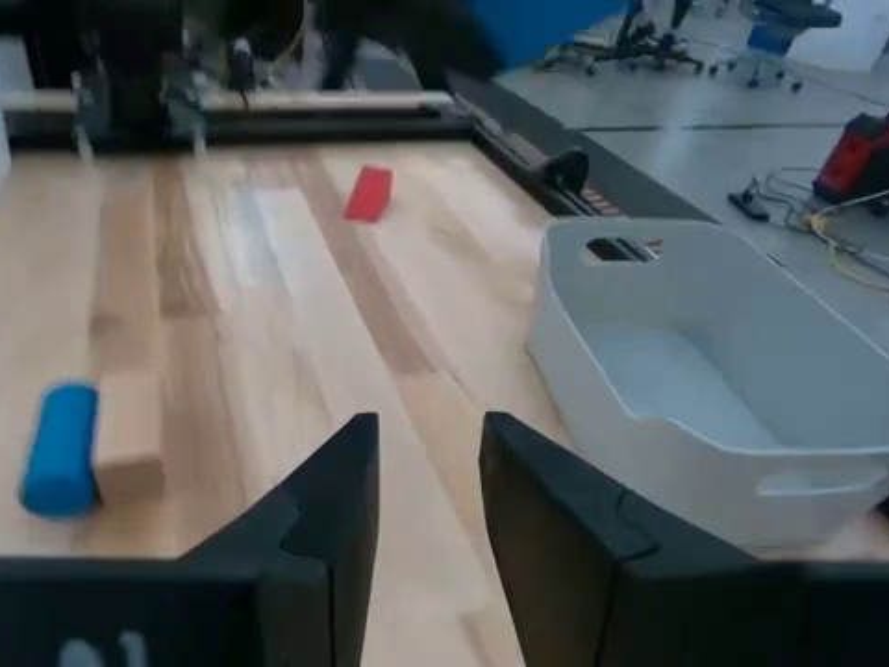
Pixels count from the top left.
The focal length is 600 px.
Q: In the real world, how wide is the blue block at 60,493? Measure in inches. Roughly is fine. Reply in plain English.
A: About 1 inch.
Q: Looking at the tan block at 126,453, how wide is it? Measure in inches. Roughly is fine. Reply in plain English.
A: Just about 1 inch.
